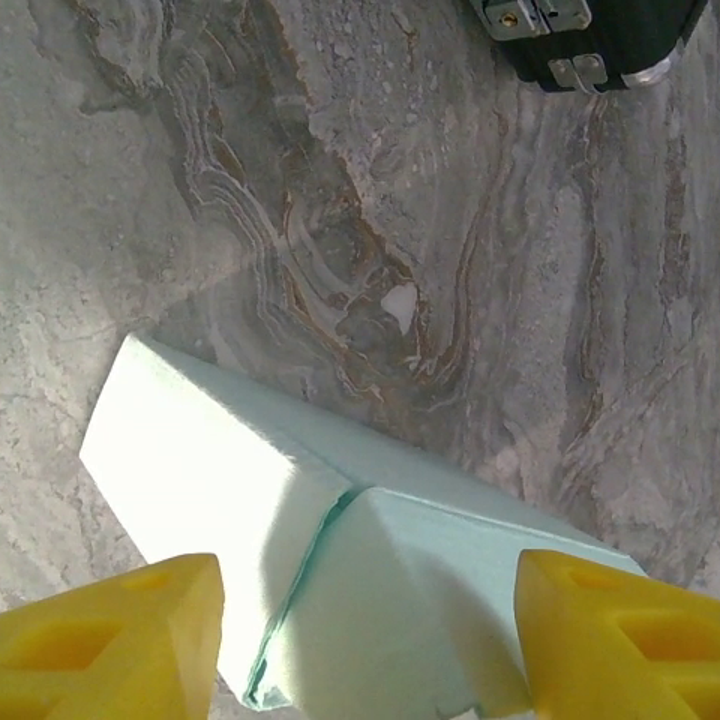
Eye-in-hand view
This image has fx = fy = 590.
(1) Is the box at x=318, y=524 beyond where the jaws end up after a 3 centimeters advance along their pointing direction? Write 1 for yes and 0 for no.
Solution: 0
